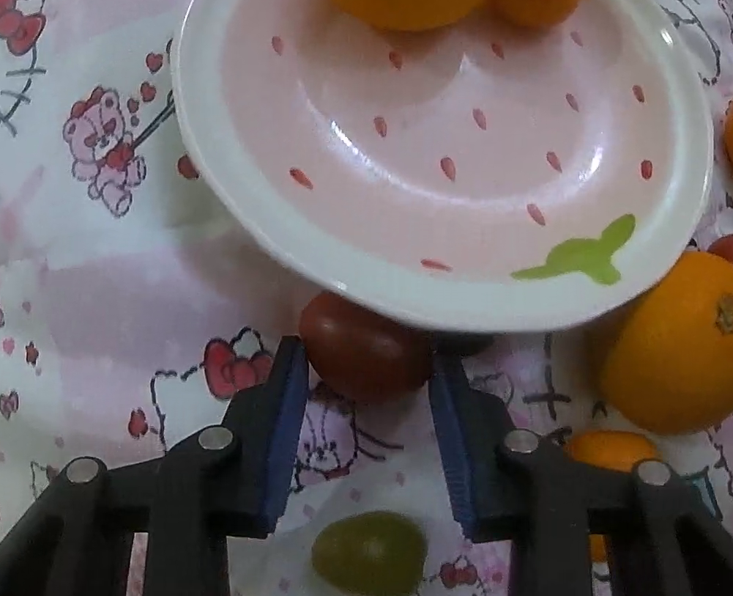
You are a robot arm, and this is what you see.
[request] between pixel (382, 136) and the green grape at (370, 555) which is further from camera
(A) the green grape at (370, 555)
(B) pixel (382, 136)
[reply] B
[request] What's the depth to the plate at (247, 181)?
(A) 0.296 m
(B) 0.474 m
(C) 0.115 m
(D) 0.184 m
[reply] C
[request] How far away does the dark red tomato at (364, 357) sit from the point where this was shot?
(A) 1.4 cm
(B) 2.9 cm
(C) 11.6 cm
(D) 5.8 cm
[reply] C
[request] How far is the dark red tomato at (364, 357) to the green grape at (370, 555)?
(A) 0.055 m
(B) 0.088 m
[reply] A
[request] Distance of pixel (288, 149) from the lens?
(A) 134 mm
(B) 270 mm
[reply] A
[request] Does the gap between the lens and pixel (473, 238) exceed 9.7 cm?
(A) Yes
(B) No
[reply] A
